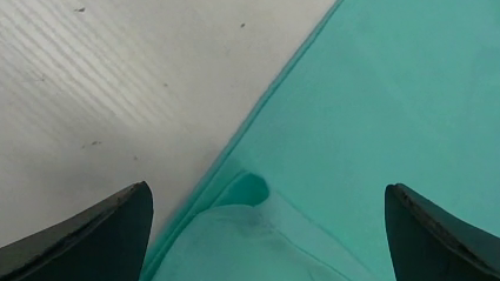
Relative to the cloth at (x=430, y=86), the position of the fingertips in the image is lower.
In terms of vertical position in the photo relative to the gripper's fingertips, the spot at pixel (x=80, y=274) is further down.
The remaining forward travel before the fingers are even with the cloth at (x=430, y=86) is 0.138 metres.
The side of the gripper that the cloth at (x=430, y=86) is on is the right.
